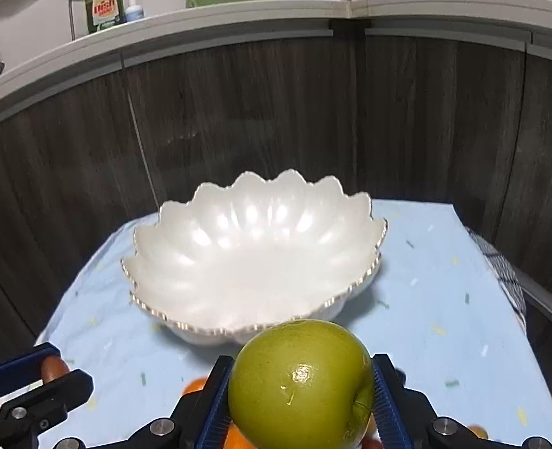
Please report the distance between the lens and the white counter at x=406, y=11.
42.9 centimetres
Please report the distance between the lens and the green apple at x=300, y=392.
7.7 centimetres
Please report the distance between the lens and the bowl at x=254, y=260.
40.9 centimetres
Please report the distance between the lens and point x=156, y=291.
34.1 centimetres
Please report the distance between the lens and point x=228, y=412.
9.3 centimetres
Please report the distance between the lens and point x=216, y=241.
44.5 centimetres
